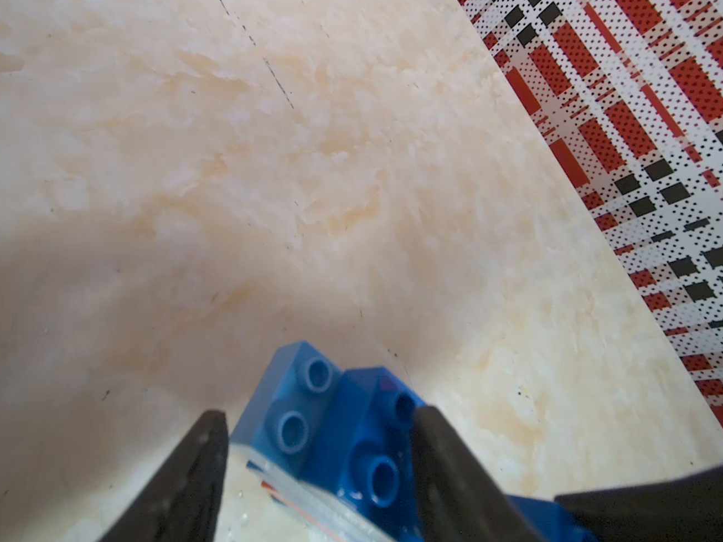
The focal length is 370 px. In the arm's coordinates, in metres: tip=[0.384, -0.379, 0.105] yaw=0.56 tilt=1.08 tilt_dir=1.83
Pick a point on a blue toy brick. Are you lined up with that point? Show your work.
Blue toy brick: at (284, 414)
Going straight down, the gripper lands at: (296, 429)
Error right in the image ≈ -0.005 m
Error up in the image ≈ 0.003 m
Image right, in the arm's axes = (cos(yaw), sin(yaw)) = (cos(0.56), sin(0.56)) = (0.847, 0.531)
Image up, in the arm's axes = (-sin(yaw), cos(yaw)) = (-0.531, 0.847)
Move = error right * image right + error up * image up = -0.005 * (0.847, 0.531) + 0.003 * (-0.531, 0.847) = (-0.006, 0.000) m
Goal = tip + move = (0.384, -0.379) + (-0.006, 0.000) = (0.378, -0.379) m
Length of the move = sqrt((-0.006)^2 + 0.000^2) = 0.006 m
Lined up (within 0.02 m)? 0.006 < 0.02, so yes
